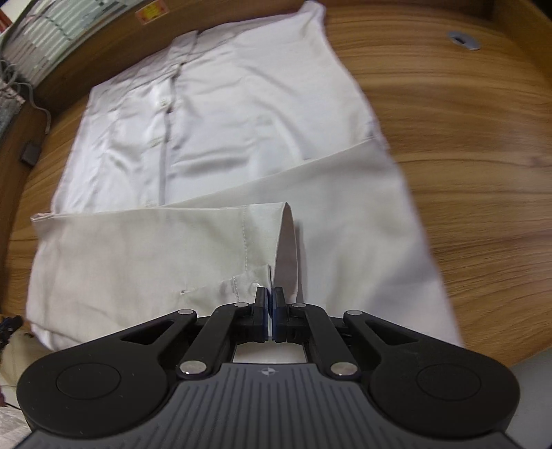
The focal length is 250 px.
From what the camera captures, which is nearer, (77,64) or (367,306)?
(367,306)

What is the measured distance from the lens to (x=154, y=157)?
299mm

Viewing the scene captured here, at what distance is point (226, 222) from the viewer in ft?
0.663

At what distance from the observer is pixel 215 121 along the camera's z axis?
0.967 feet

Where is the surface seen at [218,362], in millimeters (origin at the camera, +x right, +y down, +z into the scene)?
(-13, 34, 61)

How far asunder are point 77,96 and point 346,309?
816 millimetres

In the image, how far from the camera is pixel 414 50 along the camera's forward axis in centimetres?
26.2

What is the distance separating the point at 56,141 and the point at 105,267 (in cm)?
49.1

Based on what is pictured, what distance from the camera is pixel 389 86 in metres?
0.252

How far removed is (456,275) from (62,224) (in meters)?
0.496

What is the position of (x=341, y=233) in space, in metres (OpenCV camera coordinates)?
(0.058, 0.001, 0.199)

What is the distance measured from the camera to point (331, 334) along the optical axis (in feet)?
0.246

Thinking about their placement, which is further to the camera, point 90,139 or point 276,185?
point 90,139

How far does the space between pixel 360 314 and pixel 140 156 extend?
33.0cm

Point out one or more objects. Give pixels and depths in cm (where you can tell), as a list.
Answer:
- metal cable grommet (464,40)
- shirt (241,103): 29.3 cm

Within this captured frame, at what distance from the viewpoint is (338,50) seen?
11.54 inches

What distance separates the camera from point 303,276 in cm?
20.0

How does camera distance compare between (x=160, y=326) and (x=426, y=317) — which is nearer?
(x=160, y=326)
